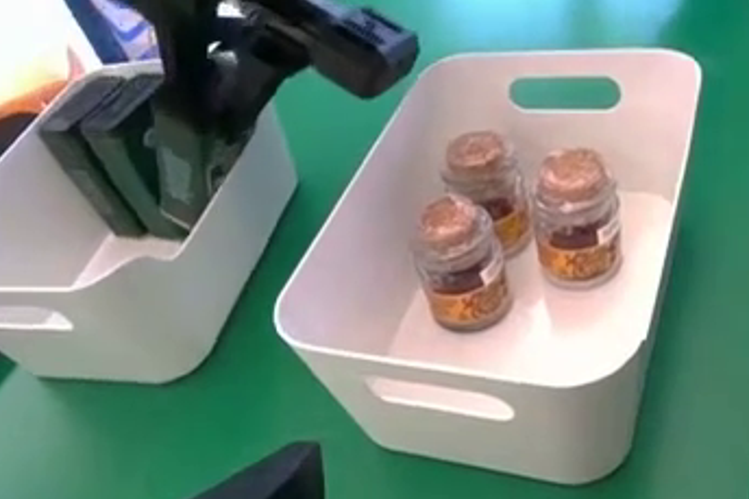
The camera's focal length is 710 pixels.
Q: Picture this frame reflected across its horizontal center line. On which side of the lid at (573, 177), right or left, does the jar at (458, 251) land?
[A] right [B] left
A: B
Q: From the camera's view, which of the two is not the leftmost: the jar at (458, 251) or the lid at (573, 177)?
[A] the lid [B] the jar
A: A
